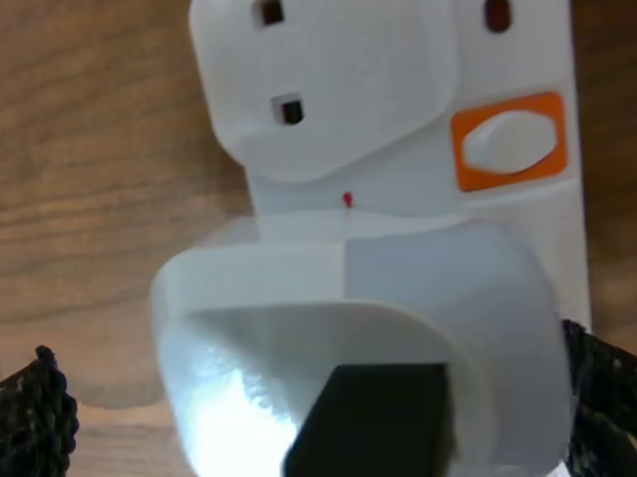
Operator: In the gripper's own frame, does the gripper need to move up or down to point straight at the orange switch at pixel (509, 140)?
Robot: up
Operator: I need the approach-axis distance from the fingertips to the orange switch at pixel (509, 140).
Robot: about 0.013 metres
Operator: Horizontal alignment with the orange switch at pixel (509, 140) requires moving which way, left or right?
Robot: right
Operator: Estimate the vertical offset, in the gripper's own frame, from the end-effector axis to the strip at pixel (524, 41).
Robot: 0.064 metres up
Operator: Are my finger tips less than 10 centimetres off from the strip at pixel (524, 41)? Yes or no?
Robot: yes
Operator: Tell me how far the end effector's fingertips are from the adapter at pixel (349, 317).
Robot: about 0.036 metres
